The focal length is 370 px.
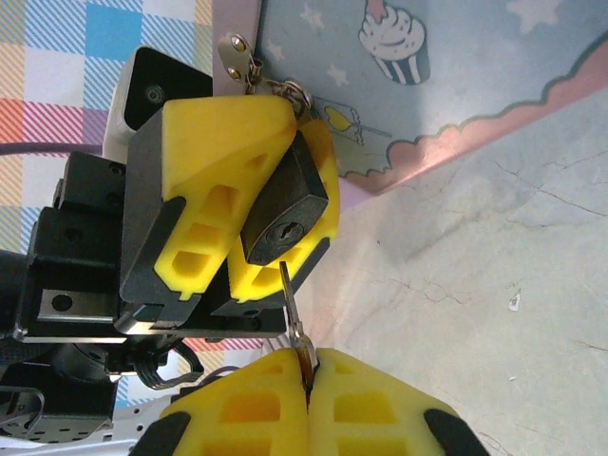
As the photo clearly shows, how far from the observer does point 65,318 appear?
120 millimetres

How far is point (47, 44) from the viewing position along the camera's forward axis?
611 millimetres

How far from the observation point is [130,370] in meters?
0.169

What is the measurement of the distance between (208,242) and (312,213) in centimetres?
3.1

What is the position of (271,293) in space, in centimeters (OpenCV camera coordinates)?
(-1.0, 2.3, 13.3)

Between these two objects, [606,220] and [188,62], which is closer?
[606,220]

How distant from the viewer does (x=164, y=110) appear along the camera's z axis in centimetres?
10.5

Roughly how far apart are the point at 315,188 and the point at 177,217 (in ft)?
0.119

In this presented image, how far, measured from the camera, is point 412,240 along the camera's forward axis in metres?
0.255

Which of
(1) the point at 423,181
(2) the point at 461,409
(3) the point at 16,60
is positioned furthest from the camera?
(3) the point at 16,60

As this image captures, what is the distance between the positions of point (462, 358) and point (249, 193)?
6.51 inches

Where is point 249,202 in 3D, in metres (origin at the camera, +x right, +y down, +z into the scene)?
(-0.014, -0.008, 0.106)

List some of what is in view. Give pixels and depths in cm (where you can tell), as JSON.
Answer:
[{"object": "key", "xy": [293, 318]}, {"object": "padlock", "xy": [286, 214], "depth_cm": 9.9}]

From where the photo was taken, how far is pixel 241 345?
738 mm

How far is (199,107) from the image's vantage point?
10.2 centimetres

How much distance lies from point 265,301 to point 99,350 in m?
0.086

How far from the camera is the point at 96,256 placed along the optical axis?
0.130 meters

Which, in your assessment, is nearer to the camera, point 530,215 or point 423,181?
point 530,215
